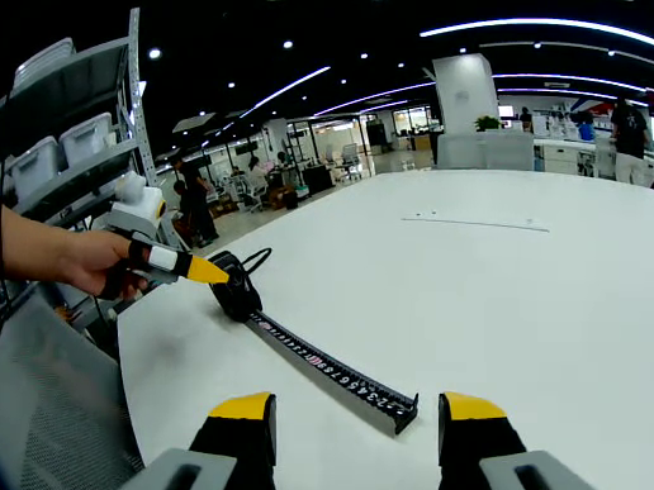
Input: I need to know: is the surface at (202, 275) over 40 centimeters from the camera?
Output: no
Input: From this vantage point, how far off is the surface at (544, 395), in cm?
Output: 12.0 centimeters
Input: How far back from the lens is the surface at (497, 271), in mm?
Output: 278 millimeters
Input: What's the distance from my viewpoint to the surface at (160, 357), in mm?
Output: 295 millimeters
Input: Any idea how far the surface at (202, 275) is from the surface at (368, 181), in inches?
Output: 35.4 inches
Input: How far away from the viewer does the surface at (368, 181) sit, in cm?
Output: 107.9 centimeters
